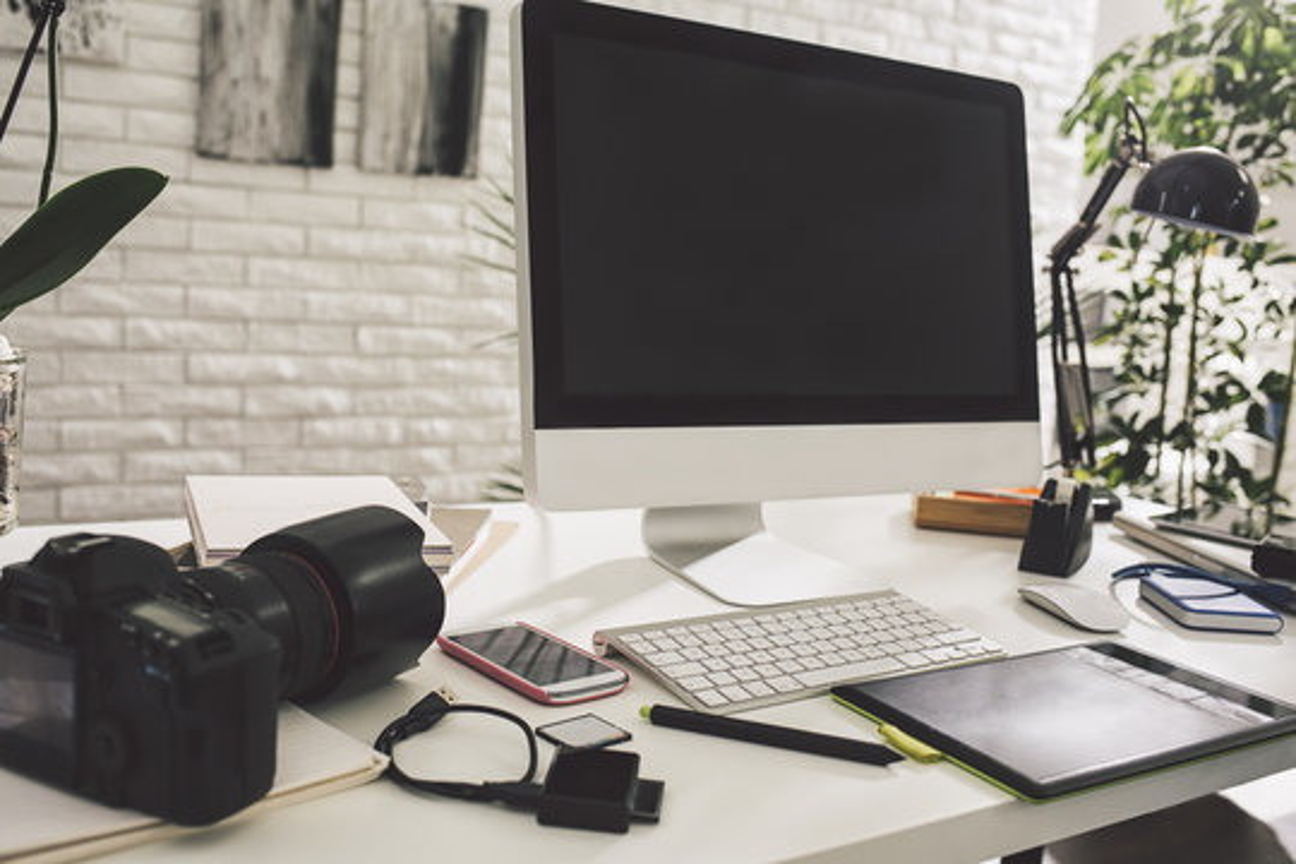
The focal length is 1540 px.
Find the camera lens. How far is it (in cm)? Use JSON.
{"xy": [334, 598], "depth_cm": 84.7}
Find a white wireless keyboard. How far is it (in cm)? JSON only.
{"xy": [795, 649], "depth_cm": 97.6}
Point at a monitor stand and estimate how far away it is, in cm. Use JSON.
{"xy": [740, 558], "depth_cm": 119.9}
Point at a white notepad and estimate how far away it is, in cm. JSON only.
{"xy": [289, 507], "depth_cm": 109.9}
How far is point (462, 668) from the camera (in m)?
0.95
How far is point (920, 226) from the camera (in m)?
1.24
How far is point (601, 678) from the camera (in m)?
0.92
